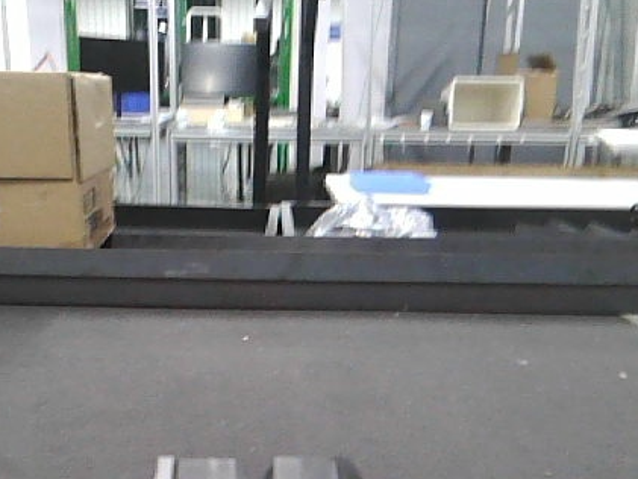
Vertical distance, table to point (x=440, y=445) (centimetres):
0
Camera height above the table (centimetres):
29
